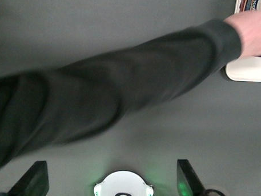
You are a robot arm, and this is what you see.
[request] Depth estimate for the point at (254, 148), please. I need it in centimeters.
[reply] 60.5 cm
[request] what depth is the point at (185, 125) at
I need it in centimeters.
[reply] 56.7 cm
[request] At what distance from the camera does the point at (178, 117) appear (centimeters)?
[reply] 55.9 cm
[request] How far does the point at (231, 151) lie from the point of view of this shot (centimeters)?
[reply] 60.1 cm
[request] need distance the point at (171, 120) to the point at (253, 140)
I need it in centimeters.
[reply] 23.4 cm
[request] Looking at this photo, what's the depth of the point at (171, 120) (centimeters)?
[reply] 56.1 cm
[request] depth of the point at (253, 140)
I need it in centimeters.
[reply] 59.6 cm
